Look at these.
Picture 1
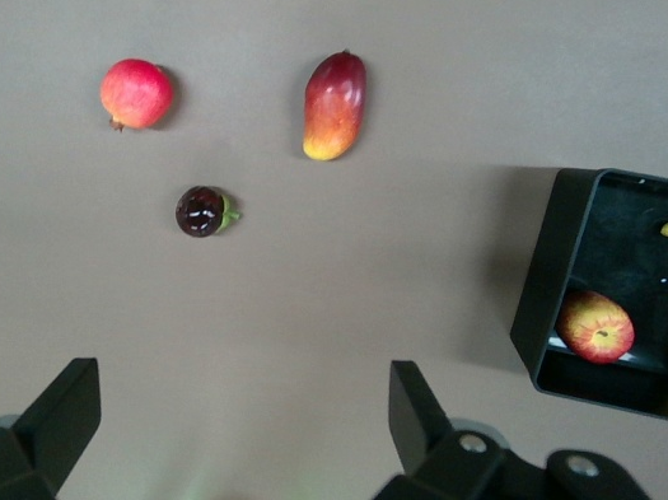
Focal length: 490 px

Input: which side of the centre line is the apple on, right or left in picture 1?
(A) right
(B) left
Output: (A) right
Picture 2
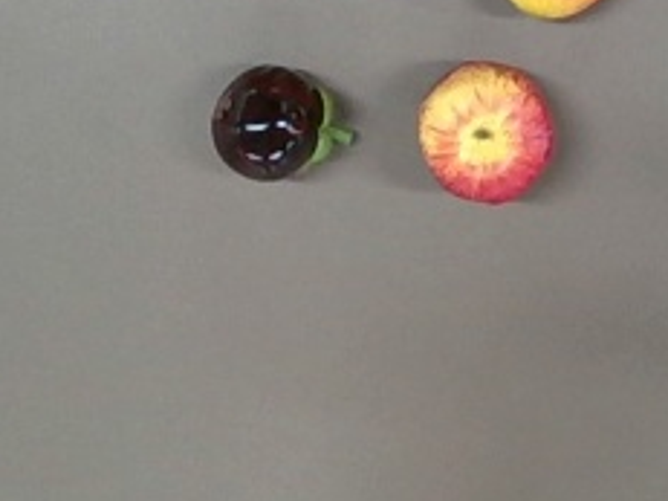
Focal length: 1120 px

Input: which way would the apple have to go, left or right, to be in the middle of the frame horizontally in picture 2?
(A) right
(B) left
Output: (B) left
